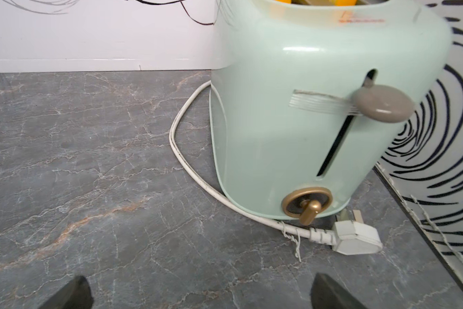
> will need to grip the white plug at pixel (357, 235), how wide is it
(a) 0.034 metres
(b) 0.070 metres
(a)
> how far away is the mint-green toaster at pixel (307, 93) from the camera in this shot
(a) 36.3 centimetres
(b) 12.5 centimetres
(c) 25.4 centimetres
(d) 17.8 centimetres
(b)
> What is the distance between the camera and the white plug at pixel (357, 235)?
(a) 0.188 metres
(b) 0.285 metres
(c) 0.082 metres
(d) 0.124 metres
(a)
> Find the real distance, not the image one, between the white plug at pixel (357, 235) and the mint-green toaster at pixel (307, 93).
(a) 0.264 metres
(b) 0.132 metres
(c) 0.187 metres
(b)
